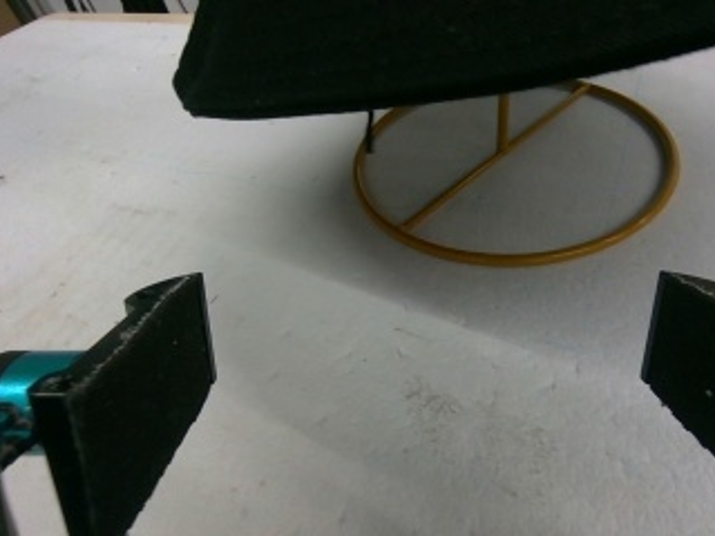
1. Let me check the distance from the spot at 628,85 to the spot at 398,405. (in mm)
242 mm
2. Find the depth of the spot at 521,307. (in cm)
18.8 cm
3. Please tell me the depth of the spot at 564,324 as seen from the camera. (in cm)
17.9 cm
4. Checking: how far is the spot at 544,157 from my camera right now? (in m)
0.247 m
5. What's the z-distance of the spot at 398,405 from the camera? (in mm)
169 mm
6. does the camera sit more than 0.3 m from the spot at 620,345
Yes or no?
no
